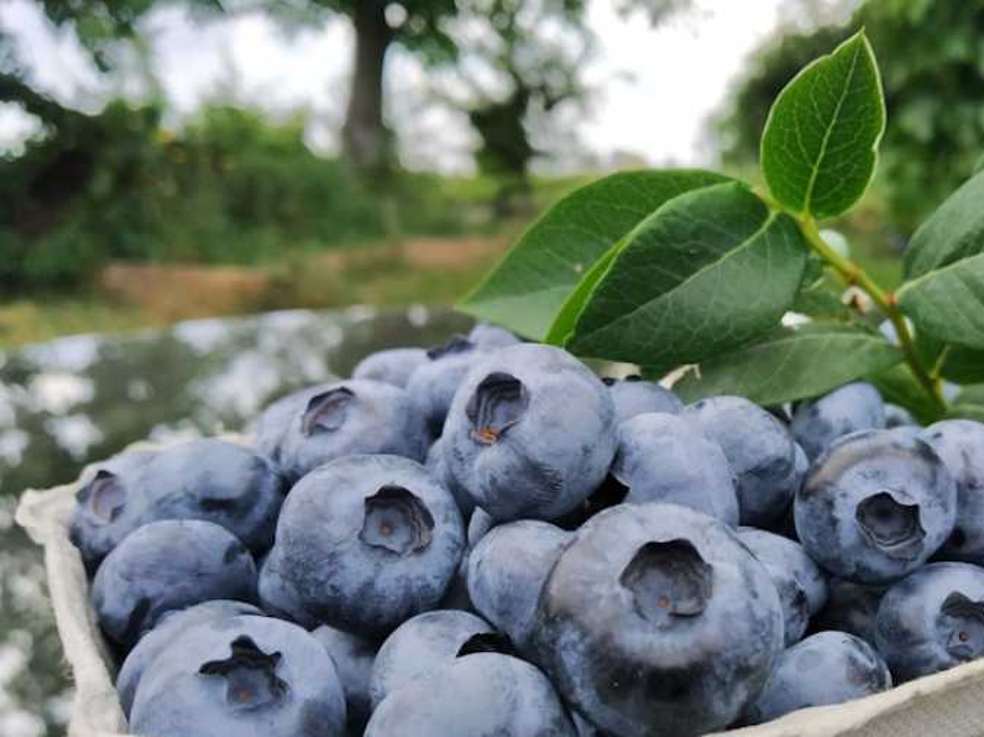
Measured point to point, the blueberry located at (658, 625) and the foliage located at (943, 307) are 6.2 centimetres apart.
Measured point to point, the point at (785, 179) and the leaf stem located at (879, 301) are 1.8 centimetres apart.
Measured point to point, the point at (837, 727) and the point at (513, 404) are 4.1 centimetres apart.
